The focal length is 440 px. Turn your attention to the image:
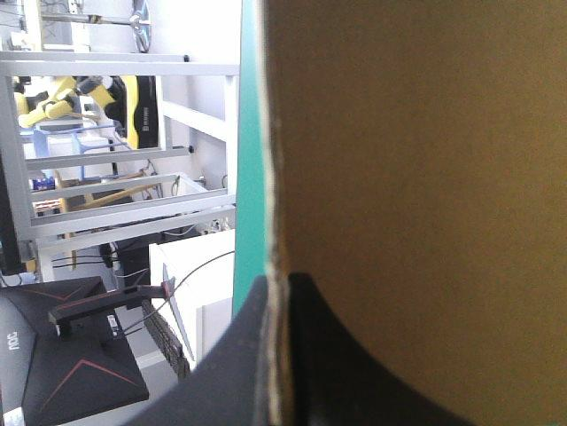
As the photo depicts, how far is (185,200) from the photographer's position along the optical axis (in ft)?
6.86

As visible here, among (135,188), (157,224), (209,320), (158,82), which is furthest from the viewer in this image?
(135,188)

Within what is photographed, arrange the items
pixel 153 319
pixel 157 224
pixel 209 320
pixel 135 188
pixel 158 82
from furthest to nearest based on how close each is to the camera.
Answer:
pixel 135 188 → pixel 158 82 → pixel 157 224 → pixel 153 319 → pixel 209 320

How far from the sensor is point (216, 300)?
131.4 centimetres

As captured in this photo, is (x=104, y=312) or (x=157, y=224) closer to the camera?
(x=104, y=312)

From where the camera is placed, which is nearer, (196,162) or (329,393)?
(329,393)

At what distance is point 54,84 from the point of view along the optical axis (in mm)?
3578

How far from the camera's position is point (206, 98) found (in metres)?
2.25

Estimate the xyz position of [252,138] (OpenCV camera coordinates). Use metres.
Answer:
(-0.030, -0.056, 0.465)

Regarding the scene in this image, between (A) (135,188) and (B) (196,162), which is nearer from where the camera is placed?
(B) (196,162)

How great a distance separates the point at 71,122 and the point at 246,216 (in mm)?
4366

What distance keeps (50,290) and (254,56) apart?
1787mm

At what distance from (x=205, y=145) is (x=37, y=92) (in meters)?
2.11

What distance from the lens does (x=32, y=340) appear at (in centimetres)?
157.0

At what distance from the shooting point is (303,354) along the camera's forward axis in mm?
79

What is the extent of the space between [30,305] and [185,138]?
1.31 meters

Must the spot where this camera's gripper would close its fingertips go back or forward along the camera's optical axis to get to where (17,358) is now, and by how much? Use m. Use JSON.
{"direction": "forward", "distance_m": 1.371}

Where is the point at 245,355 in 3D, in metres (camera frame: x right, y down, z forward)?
(-0.006, 0.029, 0.078)

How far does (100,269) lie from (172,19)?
78.05 inches

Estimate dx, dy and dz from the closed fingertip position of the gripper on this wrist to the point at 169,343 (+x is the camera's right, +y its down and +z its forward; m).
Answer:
(-0.373, 0.483, 1.365)

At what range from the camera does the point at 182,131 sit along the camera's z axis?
107.76 inches

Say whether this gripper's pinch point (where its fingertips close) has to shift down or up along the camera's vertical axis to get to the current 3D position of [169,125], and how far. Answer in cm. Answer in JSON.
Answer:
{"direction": "up", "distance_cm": 44.3}

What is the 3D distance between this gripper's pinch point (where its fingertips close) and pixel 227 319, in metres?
1.28

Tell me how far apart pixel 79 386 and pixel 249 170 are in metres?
1.24

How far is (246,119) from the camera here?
46.7cm

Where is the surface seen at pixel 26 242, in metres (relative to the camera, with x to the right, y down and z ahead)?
(-1.130, 0.230, 1.971)

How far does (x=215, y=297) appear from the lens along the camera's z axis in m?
1.32
